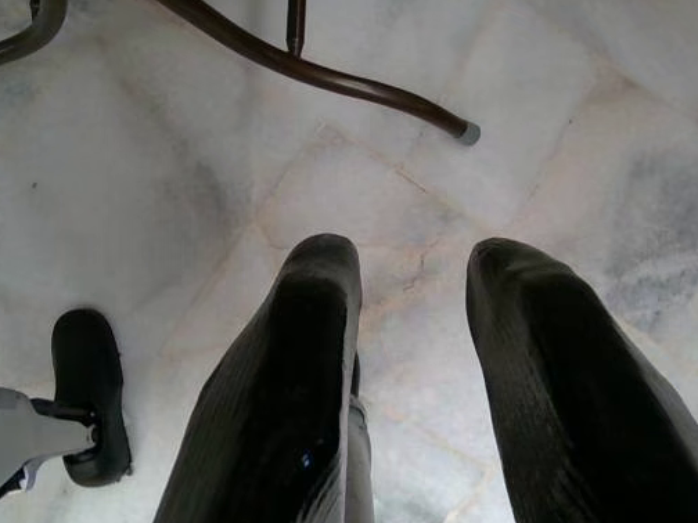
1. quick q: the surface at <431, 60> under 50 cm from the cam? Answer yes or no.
no
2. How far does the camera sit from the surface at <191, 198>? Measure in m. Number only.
0.670
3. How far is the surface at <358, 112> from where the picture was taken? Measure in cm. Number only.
67.6
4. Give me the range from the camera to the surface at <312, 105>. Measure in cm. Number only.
67.6
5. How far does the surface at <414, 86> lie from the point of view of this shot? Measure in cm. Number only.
67.9
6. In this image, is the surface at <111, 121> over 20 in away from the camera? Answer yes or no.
yes
